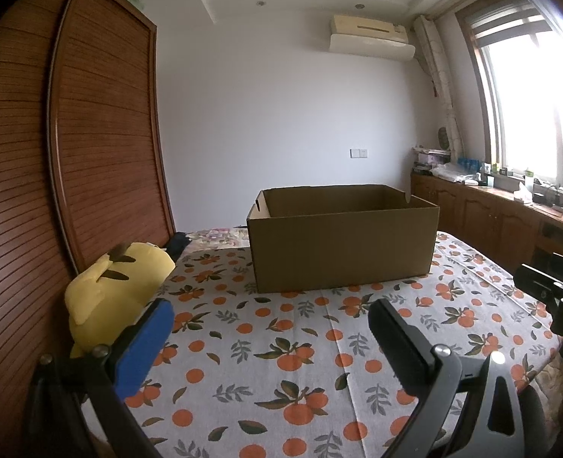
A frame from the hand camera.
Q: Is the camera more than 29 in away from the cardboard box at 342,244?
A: no
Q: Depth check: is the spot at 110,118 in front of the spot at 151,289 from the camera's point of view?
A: no
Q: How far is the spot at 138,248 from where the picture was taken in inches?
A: 23.0
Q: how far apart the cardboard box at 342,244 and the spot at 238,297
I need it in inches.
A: 7.0
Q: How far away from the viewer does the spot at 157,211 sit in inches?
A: 42.0
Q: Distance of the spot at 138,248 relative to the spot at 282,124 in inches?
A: 68.3
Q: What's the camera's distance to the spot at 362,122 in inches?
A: 76.3
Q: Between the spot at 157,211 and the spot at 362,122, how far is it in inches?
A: 73.9
